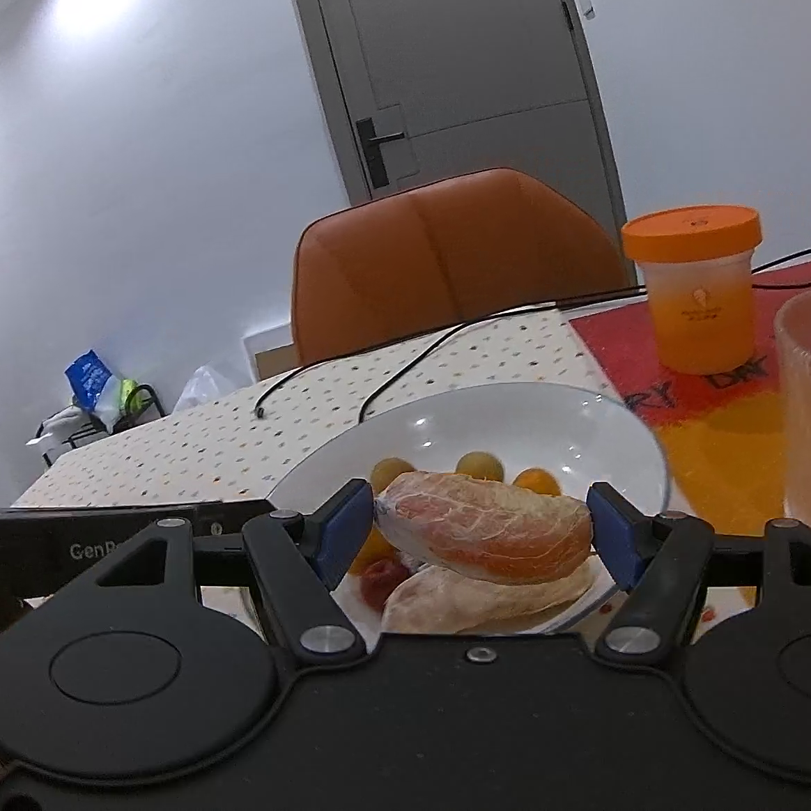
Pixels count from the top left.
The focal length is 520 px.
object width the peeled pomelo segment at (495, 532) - 24 mm
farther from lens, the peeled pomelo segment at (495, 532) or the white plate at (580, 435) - The white plate
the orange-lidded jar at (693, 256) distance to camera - 308 mm
